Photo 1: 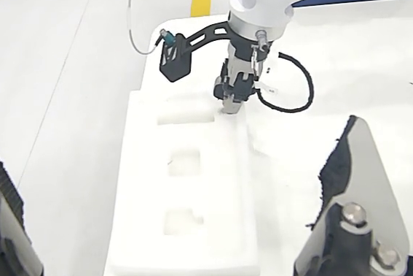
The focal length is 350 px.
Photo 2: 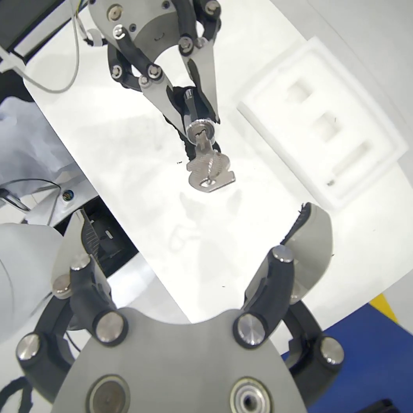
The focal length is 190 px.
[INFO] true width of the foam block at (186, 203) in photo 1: 0.198 metres
